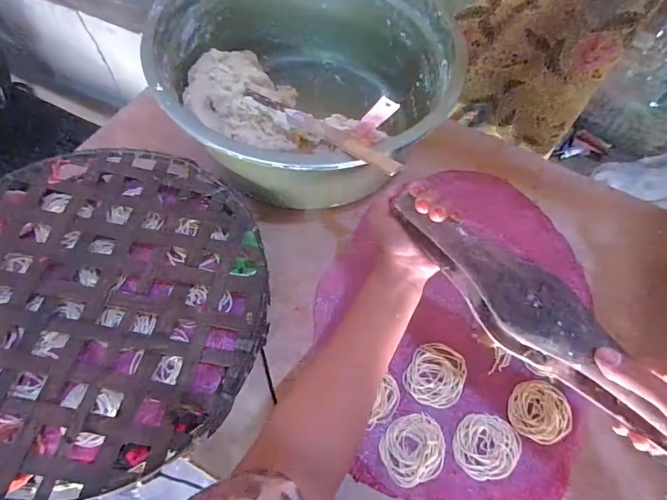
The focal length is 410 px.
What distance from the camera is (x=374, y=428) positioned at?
18.76 inches

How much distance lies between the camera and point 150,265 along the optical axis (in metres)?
0.510

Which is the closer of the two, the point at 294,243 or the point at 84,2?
the point at 294,243

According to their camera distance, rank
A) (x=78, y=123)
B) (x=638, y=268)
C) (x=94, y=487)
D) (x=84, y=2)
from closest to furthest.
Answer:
(x=94, y=487)
(x=638, y=268)
(x=84, y=2)
(x=78, y=123)

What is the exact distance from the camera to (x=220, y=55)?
587 millimetres

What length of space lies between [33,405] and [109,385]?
0.070 m

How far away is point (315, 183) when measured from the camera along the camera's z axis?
56.7 cm

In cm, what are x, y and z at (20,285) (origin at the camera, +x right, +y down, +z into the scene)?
(-37.1, 4.2, 48.6)

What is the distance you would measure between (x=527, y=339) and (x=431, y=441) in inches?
7.77

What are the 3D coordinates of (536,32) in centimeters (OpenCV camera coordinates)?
(31.7, -34.0, 63.8)

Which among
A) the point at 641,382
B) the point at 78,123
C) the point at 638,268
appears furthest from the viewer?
the point at 78,123

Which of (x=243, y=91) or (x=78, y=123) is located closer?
(x=243, y=91)

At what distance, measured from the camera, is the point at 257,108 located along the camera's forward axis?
1.729ft

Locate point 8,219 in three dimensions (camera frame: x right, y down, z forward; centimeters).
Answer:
(-40.9, -3.8, 51.5)

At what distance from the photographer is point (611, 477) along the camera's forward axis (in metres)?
0.462

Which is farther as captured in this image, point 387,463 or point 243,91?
point 243,91

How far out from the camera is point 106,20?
1106mm

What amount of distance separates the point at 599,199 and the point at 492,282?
0.406m

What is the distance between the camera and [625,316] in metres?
0.561

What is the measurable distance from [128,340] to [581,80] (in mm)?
739

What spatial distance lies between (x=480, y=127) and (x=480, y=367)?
466mm

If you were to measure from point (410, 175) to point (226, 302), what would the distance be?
0.340 meters

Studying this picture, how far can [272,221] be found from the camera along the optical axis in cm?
57.6
